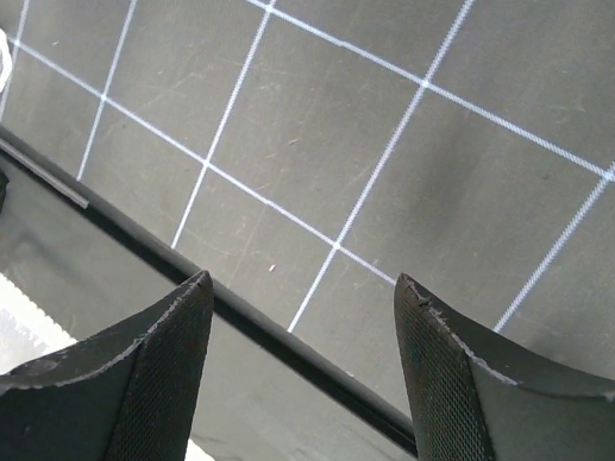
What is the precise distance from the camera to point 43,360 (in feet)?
0.262

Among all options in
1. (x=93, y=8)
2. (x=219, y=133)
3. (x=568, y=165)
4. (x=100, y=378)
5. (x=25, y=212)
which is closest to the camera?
(x=100, y=378)

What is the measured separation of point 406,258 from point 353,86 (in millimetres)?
106

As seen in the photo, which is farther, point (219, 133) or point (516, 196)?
point (219, 133)

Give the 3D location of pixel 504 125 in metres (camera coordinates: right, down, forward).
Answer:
(0.104, -0.055, 0.242)

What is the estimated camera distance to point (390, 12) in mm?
256

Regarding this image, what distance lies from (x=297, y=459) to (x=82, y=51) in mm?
339

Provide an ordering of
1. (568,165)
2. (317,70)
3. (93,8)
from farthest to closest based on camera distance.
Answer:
(93,8), (317,70), (568,165)

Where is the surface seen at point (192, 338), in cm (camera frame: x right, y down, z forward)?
(-2.9, 2.7, 11.8)

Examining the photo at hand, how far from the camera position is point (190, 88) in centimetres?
31.7

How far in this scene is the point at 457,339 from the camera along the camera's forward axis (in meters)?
0.092

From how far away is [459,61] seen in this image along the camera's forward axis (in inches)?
9.67

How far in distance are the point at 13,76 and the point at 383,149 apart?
0.323m

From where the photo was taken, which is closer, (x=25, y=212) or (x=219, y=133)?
(x=219, y=133)

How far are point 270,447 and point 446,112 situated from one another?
0.836 feet

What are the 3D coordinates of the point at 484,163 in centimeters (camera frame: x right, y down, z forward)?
(9.5, -3.6, 24.9)

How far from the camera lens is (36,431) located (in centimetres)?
5.3

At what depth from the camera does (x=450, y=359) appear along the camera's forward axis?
3.45 inches

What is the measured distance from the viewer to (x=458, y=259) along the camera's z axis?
0.262 metres

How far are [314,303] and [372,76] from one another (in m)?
0.145

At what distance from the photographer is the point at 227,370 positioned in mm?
338

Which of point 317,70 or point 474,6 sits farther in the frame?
point 317,70

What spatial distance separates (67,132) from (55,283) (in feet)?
0.422
